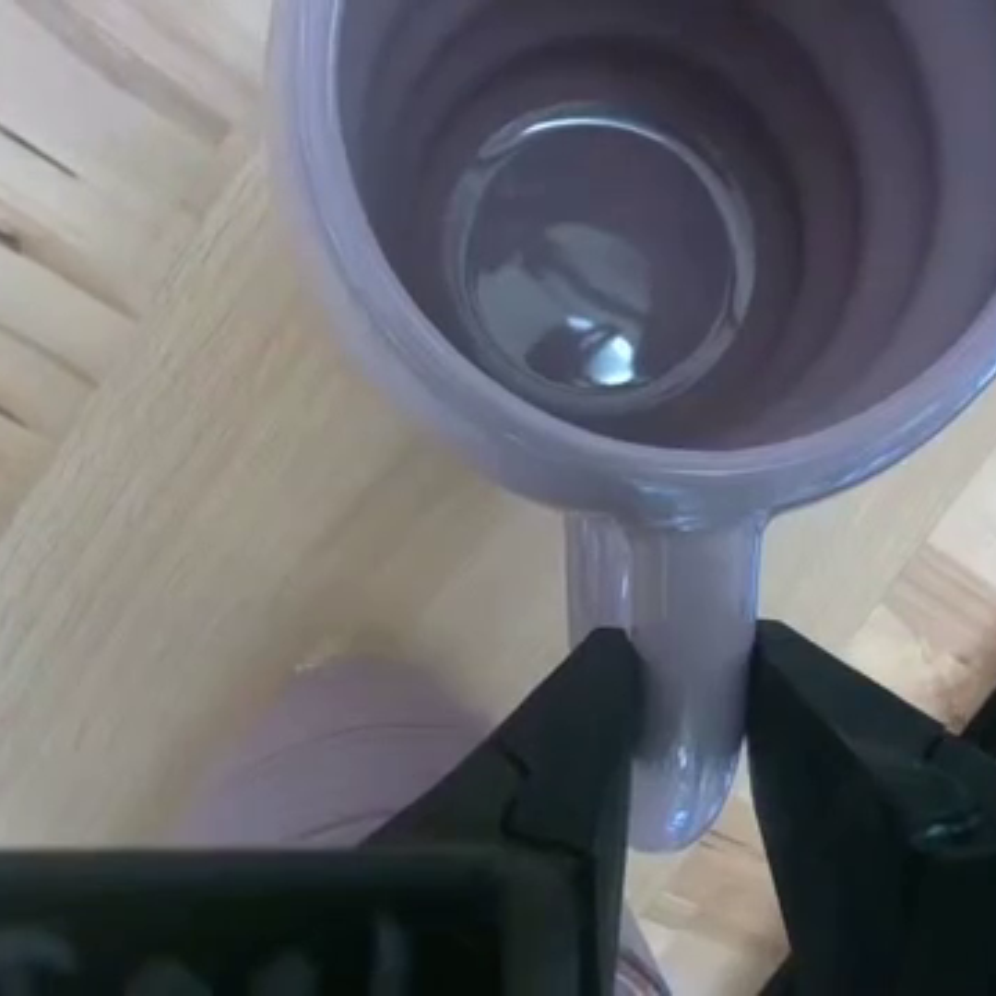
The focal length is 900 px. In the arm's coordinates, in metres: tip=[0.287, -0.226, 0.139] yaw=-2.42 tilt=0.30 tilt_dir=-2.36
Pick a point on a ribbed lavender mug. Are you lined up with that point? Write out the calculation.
Ribbed lavender mug: pixel (670, 236)
Where the gripper would land: (678, 656)
Offset right in the picture ≈ 0.021 m
Offset up in the picture ≈ 0.045 m
Picture right, in the arm's axes = (cos(yaw), sin(yaw)) = (cos(-2.42), sin(-2.42)) = (-0.751, -0.661)
Picture up, in the arm's axes = (-sin(yaw), cos(yaw)) = (0.661, -0.751)
Move = offset right × picture right + offset up × picture up = 0.021 × (-0.751, -0.661) + 0.045 × (0.661, -0.751) = (0.014, -0.048) m
Goal = tip + move = (0.287, -0.226) + (0.014, -0.048) = (0.301, -0.274) m
Distance to move = √(0.014² + (-0.048)²) = 0.050 m
Lined up (within 0.02 m)? 0.050 ≥ 0.02, so no
